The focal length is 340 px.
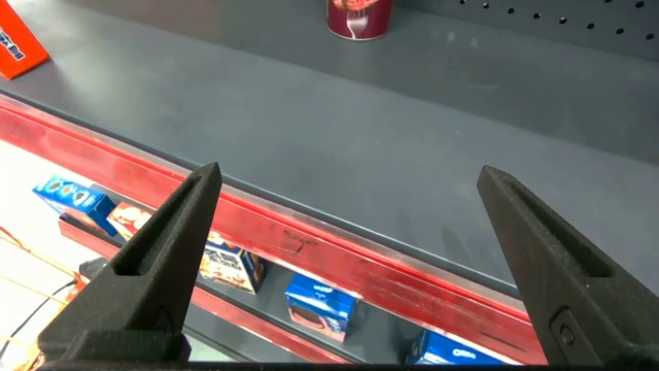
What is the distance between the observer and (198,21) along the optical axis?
13.89 inches

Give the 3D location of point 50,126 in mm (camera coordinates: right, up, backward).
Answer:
(-223, 48, -271)

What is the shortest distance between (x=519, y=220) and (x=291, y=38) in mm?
309

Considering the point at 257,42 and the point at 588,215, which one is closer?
the point at 588,215

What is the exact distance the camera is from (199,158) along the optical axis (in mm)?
258

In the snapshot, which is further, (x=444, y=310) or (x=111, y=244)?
(x=111, y=244)

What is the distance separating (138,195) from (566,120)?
1.240 feet

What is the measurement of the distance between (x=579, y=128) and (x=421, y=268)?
204mm

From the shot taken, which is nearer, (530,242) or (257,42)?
(530,242)

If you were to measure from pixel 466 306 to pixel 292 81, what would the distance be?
0.23 meters

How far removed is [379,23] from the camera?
1.137 ft

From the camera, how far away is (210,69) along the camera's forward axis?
0.31m

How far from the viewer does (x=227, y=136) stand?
271 millimetres

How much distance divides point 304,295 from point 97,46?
363mm

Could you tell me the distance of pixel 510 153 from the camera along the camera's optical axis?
27.4 centimetres

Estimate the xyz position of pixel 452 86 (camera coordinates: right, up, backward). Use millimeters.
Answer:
(119, 93, -317)

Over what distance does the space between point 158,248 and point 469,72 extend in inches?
12.99

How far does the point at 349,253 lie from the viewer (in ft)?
0.76

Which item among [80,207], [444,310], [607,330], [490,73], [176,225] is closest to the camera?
[607,330]

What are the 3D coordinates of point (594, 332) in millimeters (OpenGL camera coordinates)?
(55, -30, -68)

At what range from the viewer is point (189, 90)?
0.976 feet

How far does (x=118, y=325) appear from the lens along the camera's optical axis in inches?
2.48

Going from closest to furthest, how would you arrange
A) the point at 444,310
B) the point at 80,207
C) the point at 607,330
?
the point at 607,330 → the point at 444,310 → the point at 80,207
